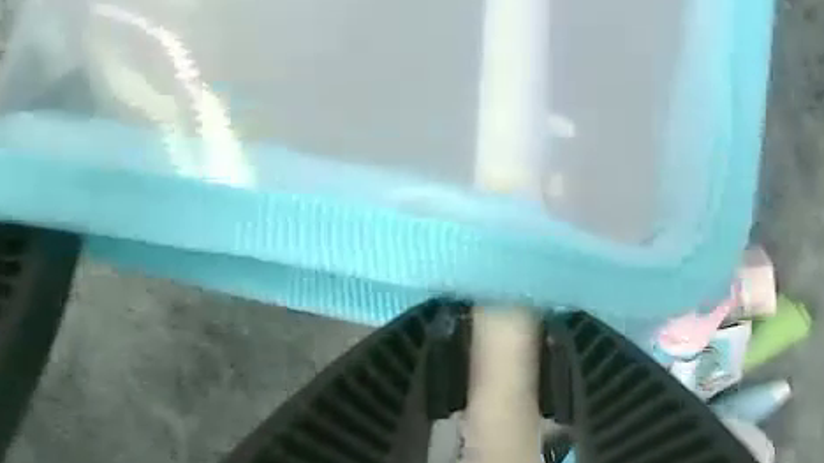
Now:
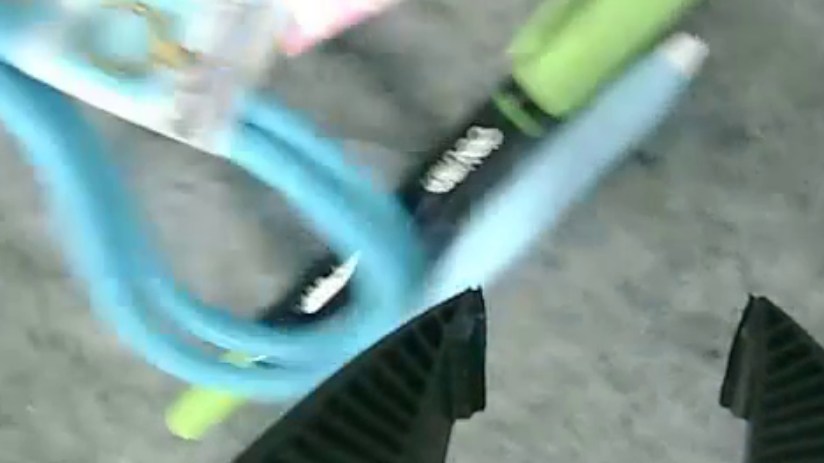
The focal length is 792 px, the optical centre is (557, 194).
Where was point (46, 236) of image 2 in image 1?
hidden
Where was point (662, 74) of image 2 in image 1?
[764, 402]
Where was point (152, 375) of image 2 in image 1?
out of view
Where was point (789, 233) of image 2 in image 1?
out of view
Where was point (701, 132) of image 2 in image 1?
[770, 434]
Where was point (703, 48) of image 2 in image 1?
[786, 391]
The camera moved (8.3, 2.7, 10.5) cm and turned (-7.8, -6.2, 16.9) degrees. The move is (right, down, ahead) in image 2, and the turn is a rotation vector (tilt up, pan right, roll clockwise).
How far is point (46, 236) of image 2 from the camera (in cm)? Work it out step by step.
In image 1: hidden, so can't triangulate
Estimated depth ≈ 15.4 cm
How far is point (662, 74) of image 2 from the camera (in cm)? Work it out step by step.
In image 1: (764, 402)
Lens distortion: small
Corrected for the turn = (764, 402) rotated by (7.8, 6.2, -16.9) degrees = (890, 215)
Disparity in x = 890 − 662 = 228 px
Pixels from centre = 890 − 557 = 333 px
Depth = (focal length × move right − pixels from centre × move ahead) ÷ disparity = (792 × 8.3 − 333 × 10.5) ÷ 228 = (6573.6 − 3496.5) ÷ 228 = 3077.1 ÷ 228 = 13.5 cm
